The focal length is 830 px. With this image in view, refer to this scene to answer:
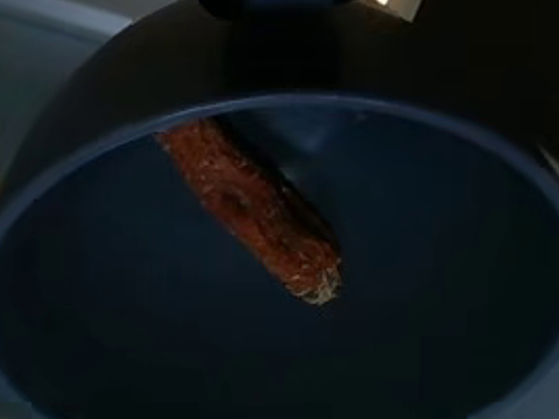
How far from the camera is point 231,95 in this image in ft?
0.274

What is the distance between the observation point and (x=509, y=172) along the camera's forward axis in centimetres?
13.2

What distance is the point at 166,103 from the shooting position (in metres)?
0.086

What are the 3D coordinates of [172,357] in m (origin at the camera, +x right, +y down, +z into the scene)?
(-0.022, 0.030, 0.171)

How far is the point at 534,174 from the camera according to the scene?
0.094 m

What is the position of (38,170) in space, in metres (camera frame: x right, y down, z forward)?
(-0.028, -0.004, 0.093)

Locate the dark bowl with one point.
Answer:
[277,300]

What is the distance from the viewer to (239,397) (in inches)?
6.71

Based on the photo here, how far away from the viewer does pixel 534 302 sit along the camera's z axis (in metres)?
0.135

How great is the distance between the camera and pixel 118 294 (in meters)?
0.169

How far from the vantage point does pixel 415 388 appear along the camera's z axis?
0.527ft
